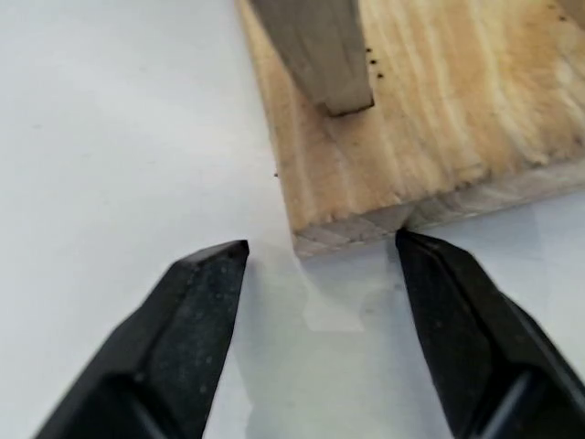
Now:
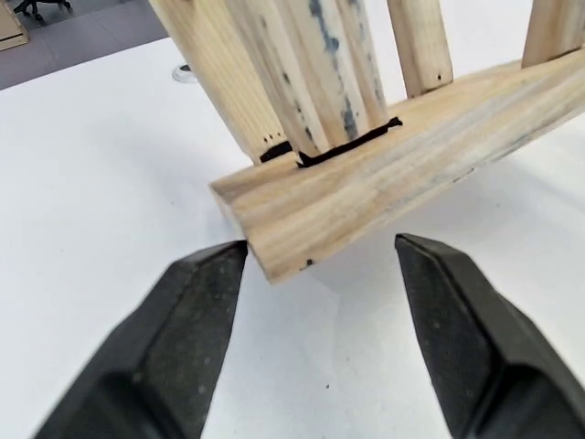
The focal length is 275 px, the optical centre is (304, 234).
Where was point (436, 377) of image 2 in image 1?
on the gripper
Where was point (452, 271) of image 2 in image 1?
on the gripper
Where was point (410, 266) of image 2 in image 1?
on the gripper
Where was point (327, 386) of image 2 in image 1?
hidden
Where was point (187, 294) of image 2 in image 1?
on the gripper
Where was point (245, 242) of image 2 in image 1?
on the gripper
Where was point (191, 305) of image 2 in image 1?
on the gripper
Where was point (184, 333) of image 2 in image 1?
on the gripper
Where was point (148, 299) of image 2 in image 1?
on the gripper
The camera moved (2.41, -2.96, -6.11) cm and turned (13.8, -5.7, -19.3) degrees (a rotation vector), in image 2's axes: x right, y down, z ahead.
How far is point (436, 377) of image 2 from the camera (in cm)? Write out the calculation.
In image 1: it moves with the camera, so can't triangulate
Estimated depth: about 7.2 cm
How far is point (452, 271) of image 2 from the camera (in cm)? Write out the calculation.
In image 1: it moves with the camera, so can't triangulate
Estimated depth: about 6.5 cm
